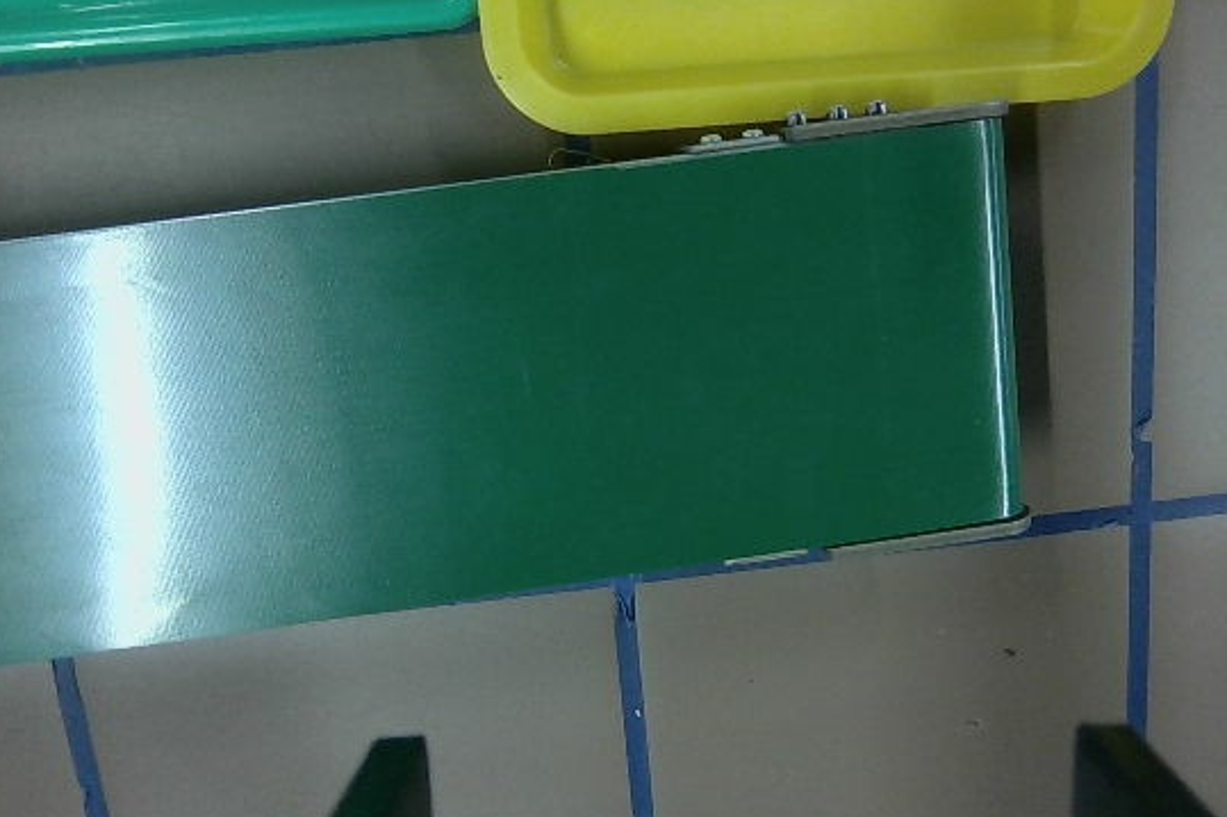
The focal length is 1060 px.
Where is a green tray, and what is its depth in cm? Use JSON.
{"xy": [472, 390], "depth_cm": 37.9}
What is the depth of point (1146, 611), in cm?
50.0
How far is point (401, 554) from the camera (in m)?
0.389
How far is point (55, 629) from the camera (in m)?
0.385
